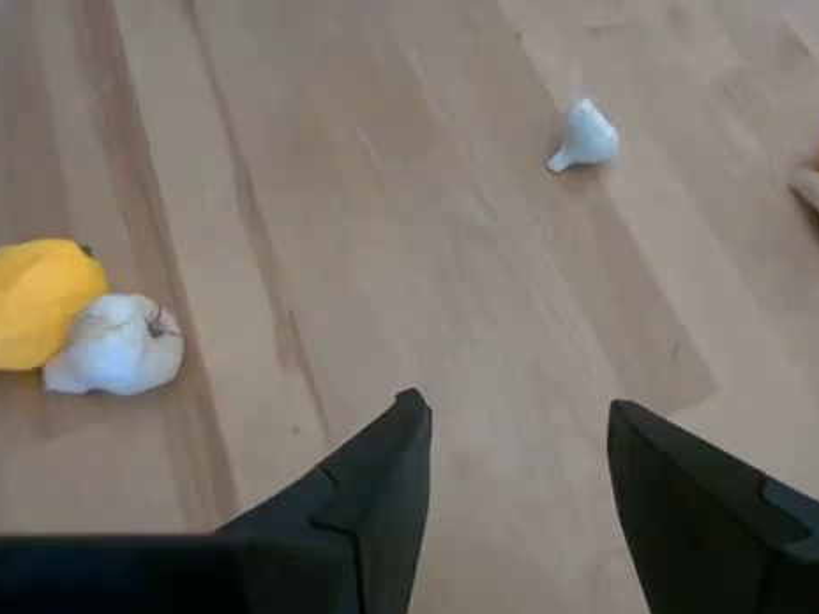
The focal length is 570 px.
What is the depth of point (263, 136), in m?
0.329
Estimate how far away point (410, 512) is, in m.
0.083
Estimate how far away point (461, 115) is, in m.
0.345
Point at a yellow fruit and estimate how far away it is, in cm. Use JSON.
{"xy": [32, 283], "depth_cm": 24.1}
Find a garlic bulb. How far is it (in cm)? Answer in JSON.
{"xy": [119, 359], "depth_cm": 24.0}
